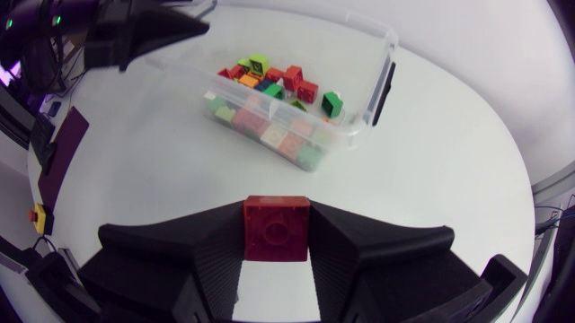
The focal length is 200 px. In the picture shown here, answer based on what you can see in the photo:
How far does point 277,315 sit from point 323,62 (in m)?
0.47

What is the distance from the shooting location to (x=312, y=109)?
349mm

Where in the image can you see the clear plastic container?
(382, 54)

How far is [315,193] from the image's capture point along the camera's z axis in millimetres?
294

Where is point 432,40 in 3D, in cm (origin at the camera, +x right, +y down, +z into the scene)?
(40.0, -28.9, 36.2)

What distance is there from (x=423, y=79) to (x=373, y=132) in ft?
0.77

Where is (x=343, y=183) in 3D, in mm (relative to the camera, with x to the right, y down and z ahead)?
(98, 49, 298)

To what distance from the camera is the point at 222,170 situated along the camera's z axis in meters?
0.32

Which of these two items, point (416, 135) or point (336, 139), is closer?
point (336, 139)

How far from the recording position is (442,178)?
285 millimetres

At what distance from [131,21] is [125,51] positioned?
2.3 centimetres

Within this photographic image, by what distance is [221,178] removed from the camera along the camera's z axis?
0.31 metres

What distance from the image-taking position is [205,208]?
11.53 inches

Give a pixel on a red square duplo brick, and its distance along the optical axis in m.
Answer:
(276, 231), 0.087 m

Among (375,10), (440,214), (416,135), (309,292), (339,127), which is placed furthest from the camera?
(375,10)

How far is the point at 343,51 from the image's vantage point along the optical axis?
41.7cm

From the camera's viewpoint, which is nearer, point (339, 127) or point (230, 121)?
point (339, 127)

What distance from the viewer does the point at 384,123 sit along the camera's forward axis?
33.5cm

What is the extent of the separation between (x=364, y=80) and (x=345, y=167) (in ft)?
0.65
